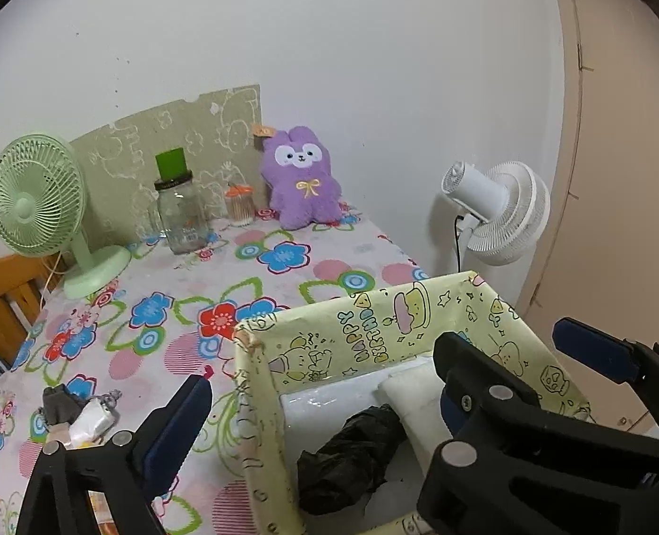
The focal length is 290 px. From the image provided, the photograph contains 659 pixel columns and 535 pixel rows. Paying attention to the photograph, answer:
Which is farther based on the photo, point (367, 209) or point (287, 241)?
point (367, 209)

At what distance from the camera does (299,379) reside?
0.717ft

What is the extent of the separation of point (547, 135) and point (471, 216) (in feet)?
2.054

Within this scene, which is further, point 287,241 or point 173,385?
point 287,241

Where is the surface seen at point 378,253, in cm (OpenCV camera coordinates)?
(7.5, -2.3, 44.5)

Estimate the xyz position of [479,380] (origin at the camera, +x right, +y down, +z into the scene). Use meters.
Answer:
(0.048, 0.035, 0.078)

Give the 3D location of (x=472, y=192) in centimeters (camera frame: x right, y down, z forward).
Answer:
(32.6, -17.8, 59.5)

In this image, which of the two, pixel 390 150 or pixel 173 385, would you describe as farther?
pixel 390 150

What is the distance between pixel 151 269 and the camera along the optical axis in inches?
17.68

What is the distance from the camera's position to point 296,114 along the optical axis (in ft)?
1.837

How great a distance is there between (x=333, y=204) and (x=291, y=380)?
0.382m

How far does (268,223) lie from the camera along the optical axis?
0.557 meters

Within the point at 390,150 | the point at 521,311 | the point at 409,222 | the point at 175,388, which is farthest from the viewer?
the point at 521,311

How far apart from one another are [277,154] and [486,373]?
20.79 inches

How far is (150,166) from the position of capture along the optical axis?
503 millimetres

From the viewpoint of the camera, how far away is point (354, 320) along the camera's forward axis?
204 millimetres

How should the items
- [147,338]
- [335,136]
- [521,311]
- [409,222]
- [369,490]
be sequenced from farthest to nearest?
1. [521,311]
2. [409,222]
3. [335,136]
4. [147,338]
5. [369,490]

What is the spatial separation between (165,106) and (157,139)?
0.233ft

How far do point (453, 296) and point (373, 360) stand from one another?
85 millimetres

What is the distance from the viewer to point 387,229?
78.4 cm

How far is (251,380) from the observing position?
155mm

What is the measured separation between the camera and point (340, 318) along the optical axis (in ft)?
0.654

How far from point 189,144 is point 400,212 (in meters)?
0.552
